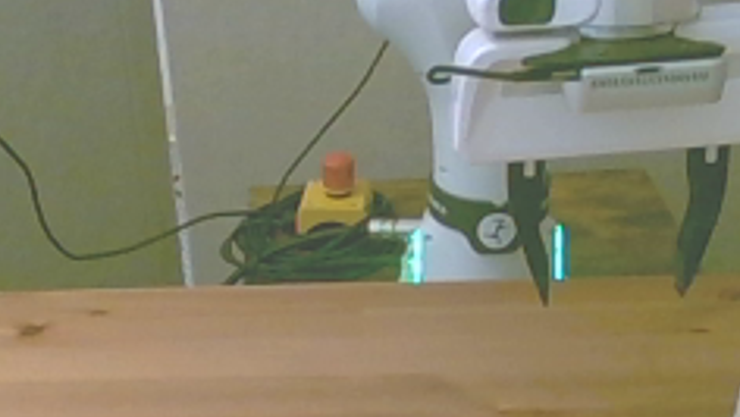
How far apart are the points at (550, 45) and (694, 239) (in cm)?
15.9
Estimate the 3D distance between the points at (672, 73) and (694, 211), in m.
0.088
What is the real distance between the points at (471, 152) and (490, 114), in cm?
2.4
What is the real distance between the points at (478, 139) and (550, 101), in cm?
4.6
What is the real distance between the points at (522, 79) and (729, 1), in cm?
12.3
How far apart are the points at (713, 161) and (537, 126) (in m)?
0.110
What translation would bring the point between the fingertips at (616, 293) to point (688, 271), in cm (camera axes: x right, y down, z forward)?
4.0, -1.2, -1.9
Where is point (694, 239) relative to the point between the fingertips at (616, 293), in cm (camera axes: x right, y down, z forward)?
4.1, -3.1, -2.8
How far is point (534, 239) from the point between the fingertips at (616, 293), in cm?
7.0
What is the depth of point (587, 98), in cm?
70.9
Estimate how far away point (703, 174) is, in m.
0.737
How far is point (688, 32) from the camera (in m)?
0.692
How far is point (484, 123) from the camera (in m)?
0.715
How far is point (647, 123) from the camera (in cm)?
71.6
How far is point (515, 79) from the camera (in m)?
0.706
